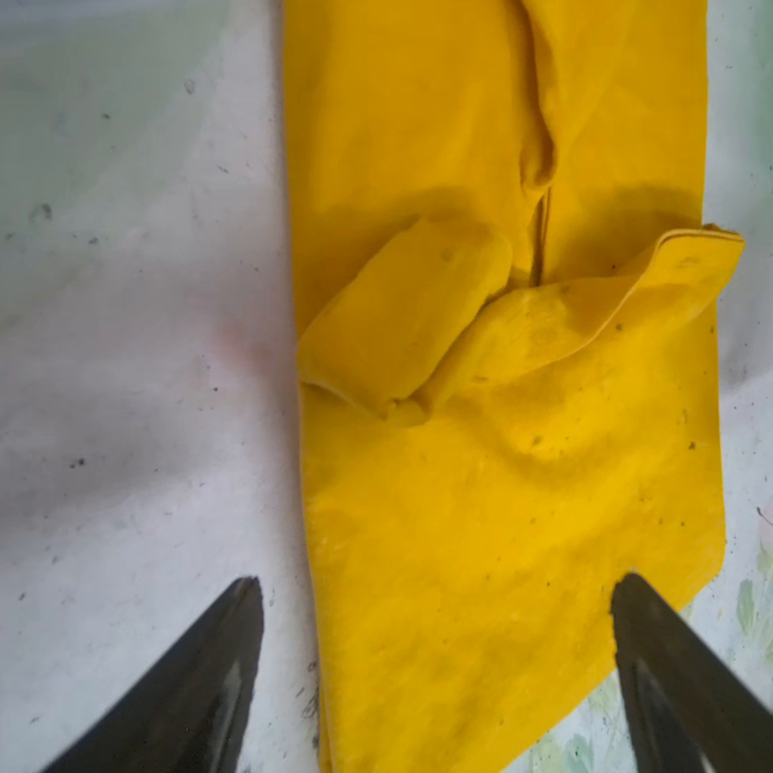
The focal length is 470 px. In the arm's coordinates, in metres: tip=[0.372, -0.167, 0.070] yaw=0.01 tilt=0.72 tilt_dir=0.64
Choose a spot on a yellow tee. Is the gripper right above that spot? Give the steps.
Yellow tee: at (445, 226)
Where the gripper would land: (344, 528)
Error right in the image ~ 0.032 m
Error up in the image ~ 0.079 m
Image right, in the arm's axes = (cos(yaw), sin(yaw)) = (cos(0.01), sin(0.01)) = (1.000, 0.010)
Image up, in the arm's axes = (-sin(yaw), cos(yaw)) = (-0.010, 1.000)
Move = error right * image right + error up * image up = 0.032 * (1.000, 0.010) + 0.079 * (-0.010, 1.000) = (0.031, 0.079) m
New position = tip + move = (0.372, -0.167) + (0.031, 0.079) = (0.403, -0.088) m
Length of the move = sqrt(0.031**2 + 0.079**2) = 0.085 m
Lined up (within 0.02 m)? 0.085 >= 0.02, so no
